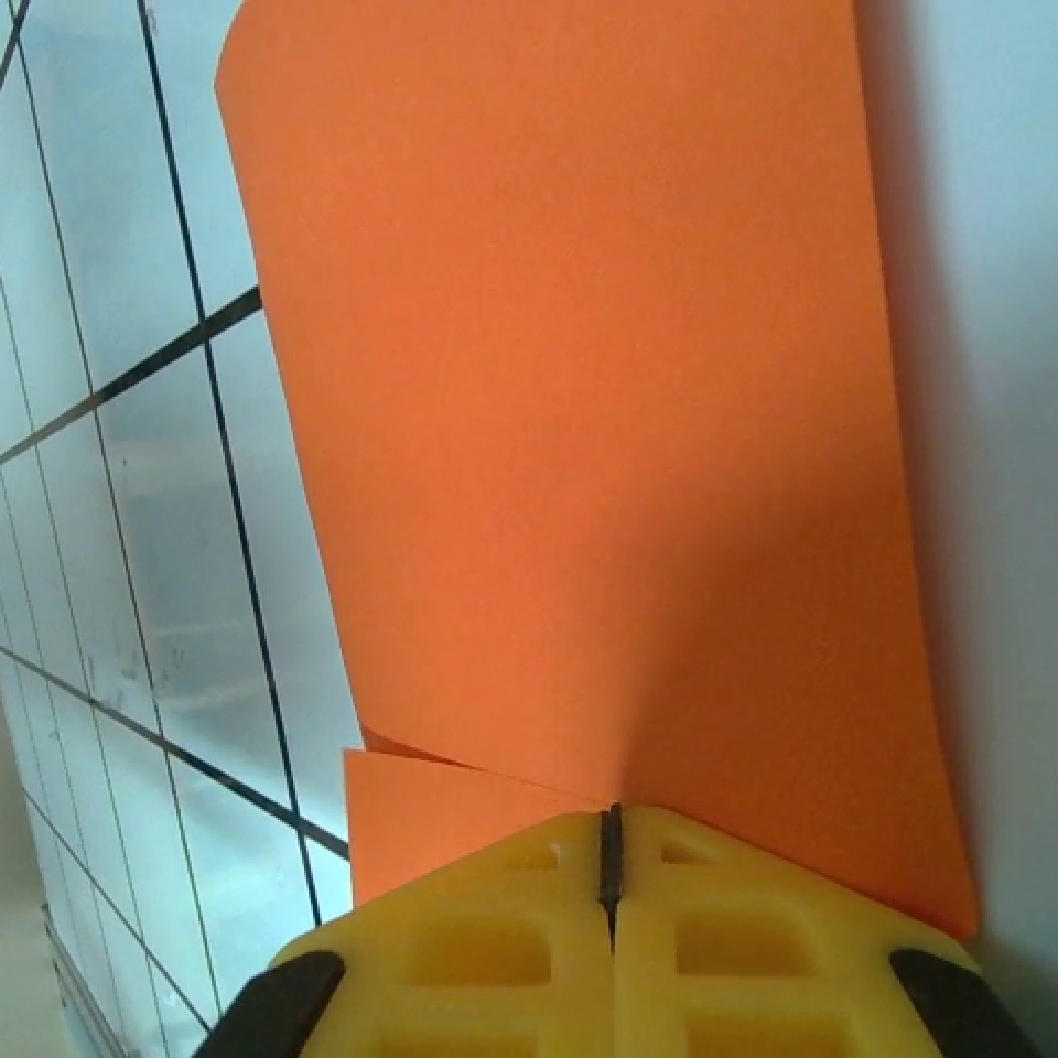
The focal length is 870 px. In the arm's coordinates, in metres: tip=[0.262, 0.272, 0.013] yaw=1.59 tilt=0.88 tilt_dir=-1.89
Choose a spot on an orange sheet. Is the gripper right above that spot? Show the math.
Orange sheet: pixel (567, 243)
Spot straight below the gripper: (643, 844)
Offset right in the picture ≈ -0.007 m
Offset up in the picture ≈ 0.063 m
Picture right, in the arm's axes = (cos(yaw), sin(yaw)) = (cos(1.59), sin(1.59)) = (-0.019, 1.000)
Picture up, in the arm's axes = (-sin(yaw), cos(yaw)) = (-1.000, -0.019)
Move = offset right * picture right + offset up * picture up = -0.007 * (-0.019, 1.000) + 0.063 * (-1.000, -0.019) = (-0.063, -0.008) m
New position = tip + move = (0.262, 0.272) + (-0.063, -0.008) = (0.199, 0.264) m
Distance to move = sqrt((-0.063)^2 + (-0.008)^2) = 0.064 m
Lined up (within 0.02 m)? 0.064 >= 0.02, so no
